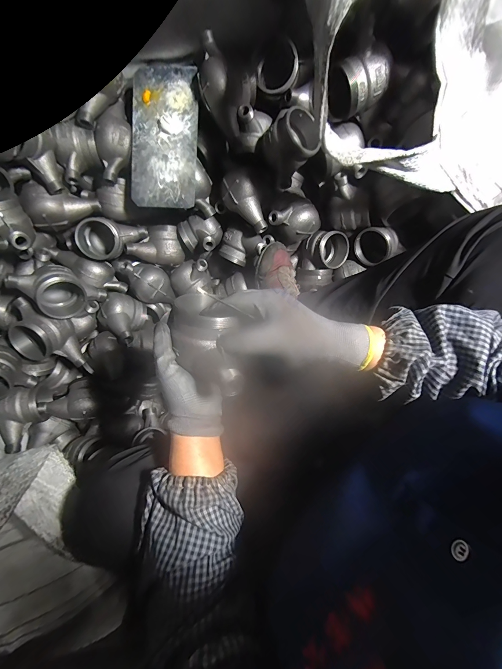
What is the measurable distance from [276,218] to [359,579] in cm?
51.5

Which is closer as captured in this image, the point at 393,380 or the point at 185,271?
the point at 393,380

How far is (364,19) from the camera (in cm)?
41.3

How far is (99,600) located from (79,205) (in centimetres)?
58.8

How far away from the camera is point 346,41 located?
0.427 m

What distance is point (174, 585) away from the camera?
0.250 meters

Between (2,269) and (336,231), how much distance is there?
2.072 ft

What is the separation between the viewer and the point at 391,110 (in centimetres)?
51.4

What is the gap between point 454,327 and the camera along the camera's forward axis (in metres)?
0.297

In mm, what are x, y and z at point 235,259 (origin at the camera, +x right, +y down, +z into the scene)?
(-33, -161, 620)

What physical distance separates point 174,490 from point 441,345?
294 millimetres

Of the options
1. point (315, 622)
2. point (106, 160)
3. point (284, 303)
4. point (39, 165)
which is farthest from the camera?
point (106, 160)

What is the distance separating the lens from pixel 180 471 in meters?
0.291

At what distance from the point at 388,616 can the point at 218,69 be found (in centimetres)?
65.5

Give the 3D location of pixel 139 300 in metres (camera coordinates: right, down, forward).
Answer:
(-0.245, -0.074, 0.643)

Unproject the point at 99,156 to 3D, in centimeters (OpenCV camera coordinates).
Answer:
(-27.3, -32.1, 52.6)

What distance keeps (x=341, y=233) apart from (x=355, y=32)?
30.1 centimetres

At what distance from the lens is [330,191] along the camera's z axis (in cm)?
58.6

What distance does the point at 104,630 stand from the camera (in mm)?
297

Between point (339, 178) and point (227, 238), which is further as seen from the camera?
point (227, 238)

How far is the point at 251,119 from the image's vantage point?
506 millimetres

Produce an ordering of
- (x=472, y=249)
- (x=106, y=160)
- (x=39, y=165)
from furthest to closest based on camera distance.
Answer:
1. (x=106, y=160)
2. (x=39, y=165)
3. (x=472, y=249)

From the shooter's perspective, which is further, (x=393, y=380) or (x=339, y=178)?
(x=339, y=178)
